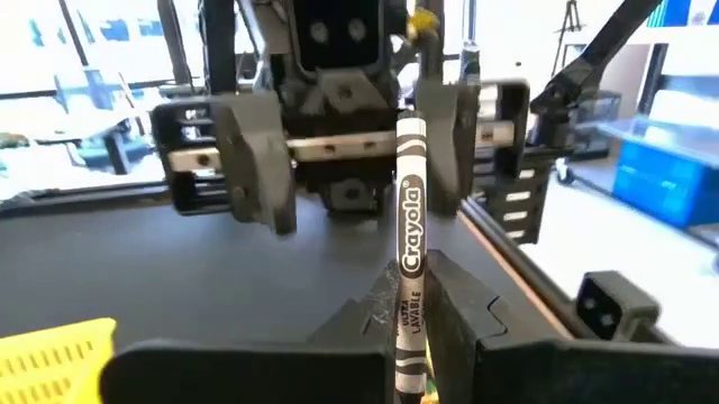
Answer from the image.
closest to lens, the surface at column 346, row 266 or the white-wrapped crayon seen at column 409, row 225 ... white-wrapped crayon seen at column 409, row 225
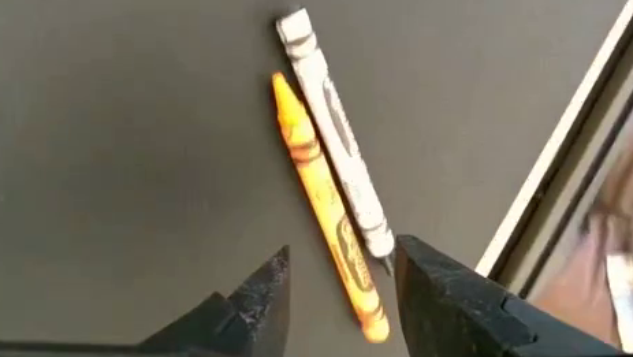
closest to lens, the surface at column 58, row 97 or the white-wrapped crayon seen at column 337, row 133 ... surface at column 58, row 97
